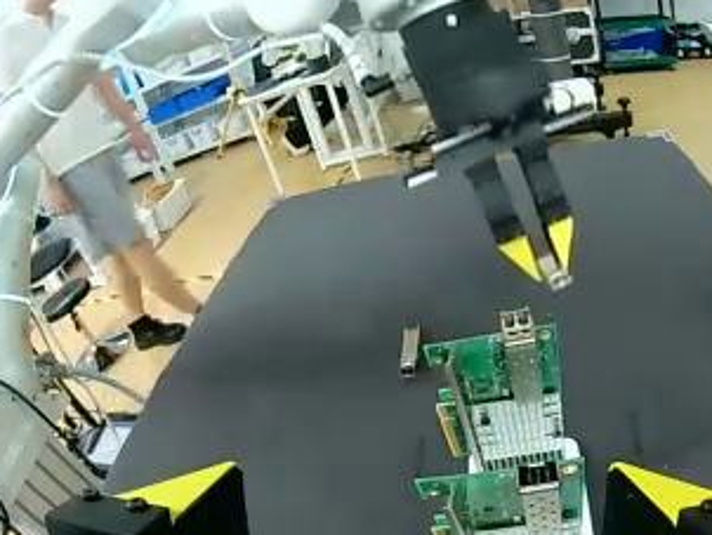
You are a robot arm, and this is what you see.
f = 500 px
I want the depth gap: how far behind the spot at pixel column 482, row 97 is the spot at pixel column 380, row 338?
242 millimetres
please estimate depth for the spot at pixel column 236, row 246
2646 millimetres
What's farther from the viewpoint: the spot at pixel column 196, row 236 or the spot at pixel column 465, row 76?
the spot at pixel column 196, row 236
Let me know the depth of the spot at pixel column 458, row 71.
260 millimetres
Tell me the distance from the camera to the spot at pixel column 187, row 93.
3744 millimetres
